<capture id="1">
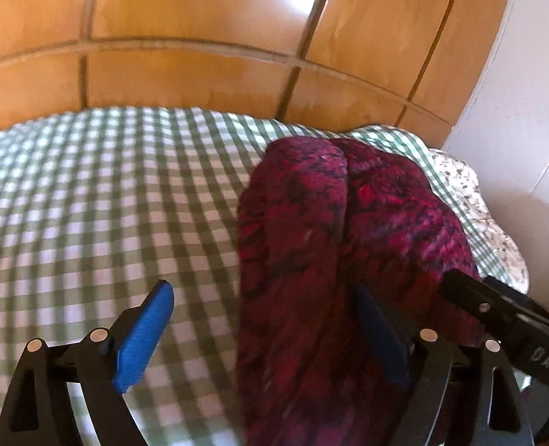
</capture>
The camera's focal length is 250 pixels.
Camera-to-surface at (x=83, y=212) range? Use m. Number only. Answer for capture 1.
0.214

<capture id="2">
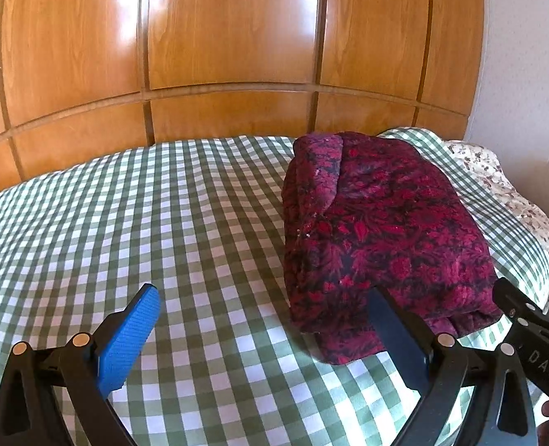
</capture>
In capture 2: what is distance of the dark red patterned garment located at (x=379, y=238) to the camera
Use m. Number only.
0.163

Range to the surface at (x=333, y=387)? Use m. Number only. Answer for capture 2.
0.176

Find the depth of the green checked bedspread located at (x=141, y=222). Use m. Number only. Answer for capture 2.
0.325

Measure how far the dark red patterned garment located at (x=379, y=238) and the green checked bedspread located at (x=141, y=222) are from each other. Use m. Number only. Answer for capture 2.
0.306

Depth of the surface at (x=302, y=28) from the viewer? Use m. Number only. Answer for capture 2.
0.424

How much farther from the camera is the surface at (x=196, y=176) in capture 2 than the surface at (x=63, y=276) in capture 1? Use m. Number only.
0.273

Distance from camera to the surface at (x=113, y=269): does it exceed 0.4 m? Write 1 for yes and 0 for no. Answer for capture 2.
0

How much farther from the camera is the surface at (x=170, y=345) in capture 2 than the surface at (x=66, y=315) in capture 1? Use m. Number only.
0.053

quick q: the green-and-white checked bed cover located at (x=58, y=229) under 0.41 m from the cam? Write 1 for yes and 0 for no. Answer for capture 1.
1

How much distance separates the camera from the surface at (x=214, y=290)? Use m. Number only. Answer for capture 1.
0.208

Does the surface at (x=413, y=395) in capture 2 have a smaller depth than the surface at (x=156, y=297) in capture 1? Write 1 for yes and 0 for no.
0

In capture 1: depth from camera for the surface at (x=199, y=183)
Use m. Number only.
0.304

